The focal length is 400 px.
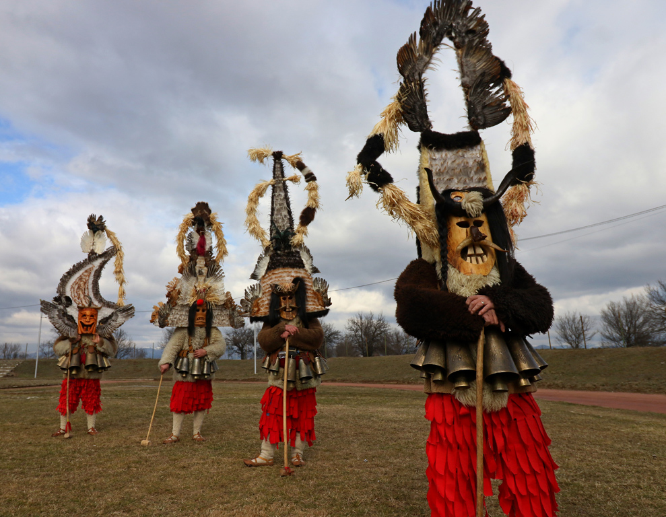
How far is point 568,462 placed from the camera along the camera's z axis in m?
4.77

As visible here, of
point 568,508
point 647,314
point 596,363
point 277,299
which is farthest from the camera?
point 647,314

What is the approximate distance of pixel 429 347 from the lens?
2730mm

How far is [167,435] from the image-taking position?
258 inches

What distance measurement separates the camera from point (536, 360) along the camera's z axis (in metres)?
2.69

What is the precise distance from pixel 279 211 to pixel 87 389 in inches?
182

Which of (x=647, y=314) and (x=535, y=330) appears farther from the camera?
(x=647, y=314)

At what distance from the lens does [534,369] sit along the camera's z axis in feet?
8.37

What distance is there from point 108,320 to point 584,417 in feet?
32.1

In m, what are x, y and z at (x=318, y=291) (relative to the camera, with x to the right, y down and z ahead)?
(-0.20, 0.45, 5.47)

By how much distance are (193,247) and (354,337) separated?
51.4m

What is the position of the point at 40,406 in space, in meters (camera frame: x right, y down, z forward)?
(-7.59, 3.83, 10.35)

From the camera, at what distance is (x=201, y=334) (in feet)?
21.0

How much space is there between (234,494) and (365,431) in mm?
3456

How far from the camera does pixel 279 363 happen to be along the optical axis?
4930 millimetres

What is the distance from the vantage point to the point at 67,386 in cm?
665

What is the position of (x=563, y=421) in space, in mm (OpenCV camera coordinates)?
(4595, 3235, 7949)

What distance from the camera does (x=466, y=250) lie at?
9.51ft

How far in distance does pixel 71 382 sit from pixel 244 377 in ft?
75.9

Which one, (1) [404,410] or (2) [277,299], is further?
(1) [404,410]

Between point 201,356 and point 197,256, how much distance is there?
167 centimetres

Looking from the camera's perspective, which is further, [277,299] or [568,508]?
[277,299]

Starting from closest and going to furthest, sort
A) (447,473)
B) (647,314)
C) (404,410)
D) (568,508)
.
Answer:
1. (447,473)
2. (568,508)
3. (404,410)
4. (647,314)
